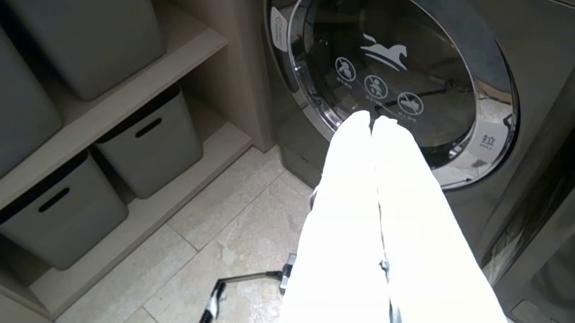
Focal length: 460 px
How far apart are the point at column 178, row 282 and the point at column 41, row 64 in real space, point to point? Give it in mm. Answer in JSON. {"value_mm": 637}
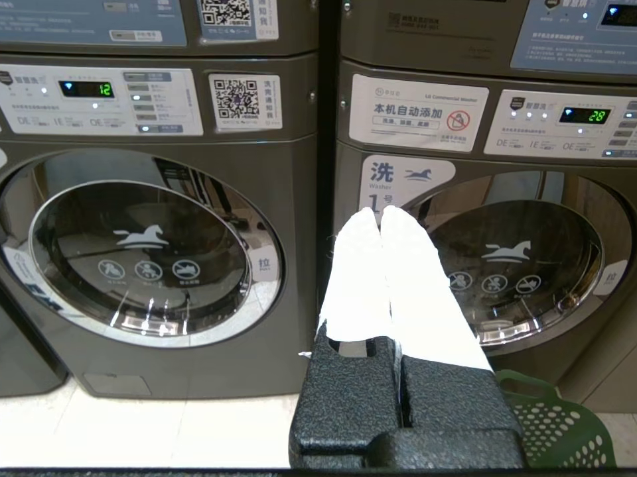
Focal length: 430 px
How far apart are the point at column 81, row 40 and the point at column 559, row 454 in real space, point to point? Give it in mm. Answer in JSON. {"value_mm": 1320}
